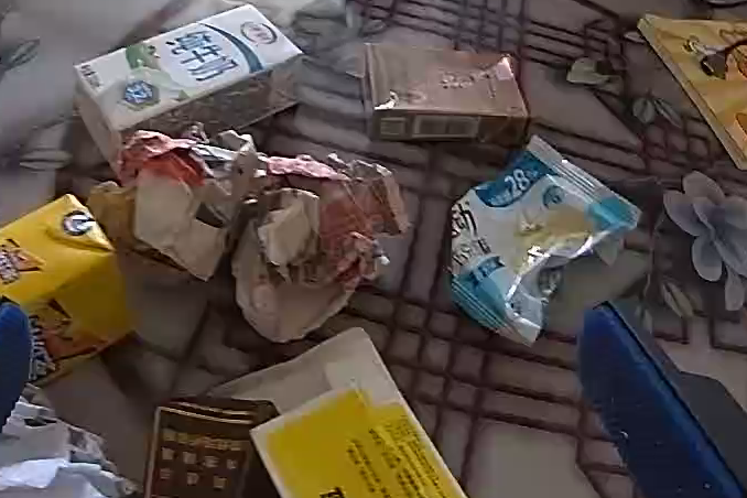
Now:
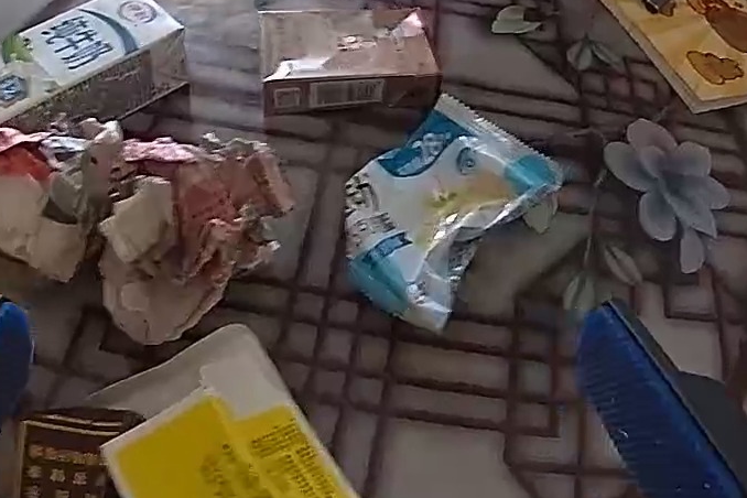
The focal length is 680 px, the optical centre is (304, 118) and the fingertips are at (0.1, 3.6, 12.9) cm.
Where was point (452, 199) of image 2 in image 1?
[538, 230]
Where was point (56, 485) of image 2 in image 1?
[187, 467]
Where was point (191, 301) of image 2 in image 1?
[315, 305]
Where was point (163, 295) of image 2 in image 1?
[291, 299]
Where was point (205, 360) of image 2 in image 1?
[329, 359]
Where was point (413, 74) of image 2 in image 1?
[506, 115]
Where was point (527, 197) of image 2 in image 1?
[607, 234]
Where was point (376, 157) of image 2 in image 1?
[472, 187]
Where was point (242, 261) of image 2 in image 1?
[367, 272]
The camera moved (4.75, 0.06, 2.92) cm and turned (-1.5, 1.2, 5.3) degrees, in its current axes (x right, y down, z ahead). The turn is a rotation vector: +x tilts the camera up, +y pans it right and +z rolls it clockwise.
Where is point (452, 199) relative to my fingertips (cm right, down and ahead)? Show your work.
In image 1: (538, 230)
Lens distortion: too large to triangulate
Estimated depth ≈ 28.5 cm
Right of the camera = (x − centre x) × depth / focal length = (452 − 304) × 28.5 / 680 = 6.2 cm
Down from the camera = (y − centre y) × depth / focal length = (199 − 118) × 28.5 / 680 = 3.4 cm
From the fingertips = (right, down, depth) − fingertips = (6.2, 3.4, 28.5) − (0.1, 3.6, 12.9) = (6.1, -0.2, 15.6) cm
Between the fingers? no
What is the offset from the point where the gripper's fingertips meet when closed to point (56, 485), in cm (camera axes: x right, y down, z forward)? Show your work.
In image 1: (187, 467)
Lens distortion: too large to triangulate
Estimated depth ≈ 19.1 cm
Right of the camera ≈ -8.2 cm
Down from the camera ≈ 12.2 cm
From the fingertips = (right, down, depth) − fingertips = (-8.2, 12.2, 19.1) − (0.1, 3.6, 12.9) = (-8.3, 8.6, 6.2) cm
Between the fingers? no
